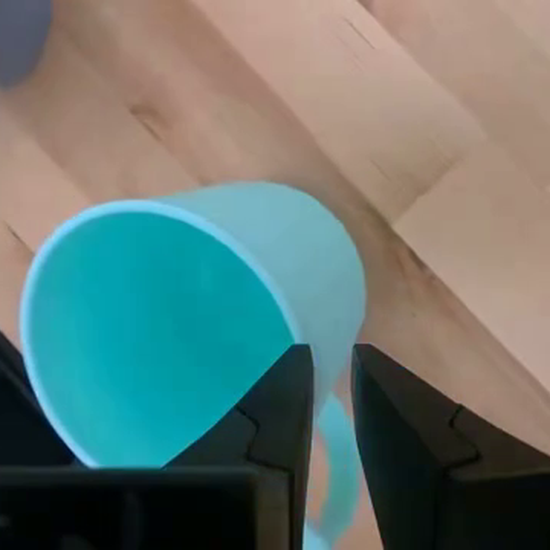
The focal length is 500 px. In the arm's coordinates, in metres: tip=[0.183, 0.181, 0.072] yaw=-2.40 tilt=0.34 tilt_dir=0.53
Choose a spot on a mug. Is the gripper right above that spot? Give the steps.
Mug: pixel (184, 281)
Spot straight below the gripper: (397, 264)
Error right in the image ≈ -0.075 m
Error up in the image ≈ -0.006 m
Image right, in the arm's axes = (cos(yaw), sin(yaw)) = (cos(-2.40), sin(-2.40)) = (-0.737, -0.675)
Image up, in the arm's axes = (-sin(yaw), cos(yaw)) = (0.675, -0.737)
Move = error right × image right + error up × image up = -0.075 × (-0.737, -0.675) + (-0.006) × (0.675, -0.737) = (0.051, 0.055) m
Target = tip + move = (0.183, 0.181) + (0.051, 0.055) = (0.234, 0.236) m
Distance to move = √(0.051² + 0.055²) = 0.075 m
Lined up (within 0.02 m)? 0.075 ≥ 0.02, so no
